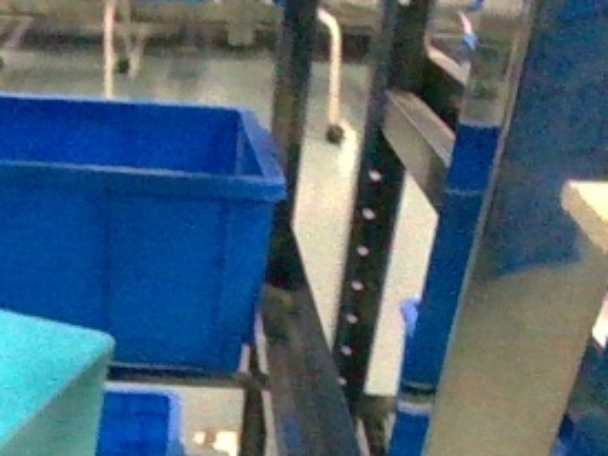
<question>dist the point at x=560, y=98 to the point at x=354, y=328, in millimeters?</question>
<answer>about 869 mm</answer>
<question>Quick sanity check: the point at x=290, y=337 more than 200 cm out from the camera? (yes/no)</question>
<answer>no</answer>
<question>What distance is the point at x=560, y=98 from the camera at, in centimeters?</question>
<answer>about 22 cm</answer>
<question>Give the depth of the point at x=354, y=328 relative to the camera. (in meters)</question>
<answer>about 1.07 m</answer>
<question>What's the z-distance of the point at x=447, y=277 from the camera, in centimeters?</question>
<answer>about 26 cm</answer>
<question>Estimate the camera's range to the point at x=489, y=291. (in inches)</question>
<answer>about 9 in</answer>
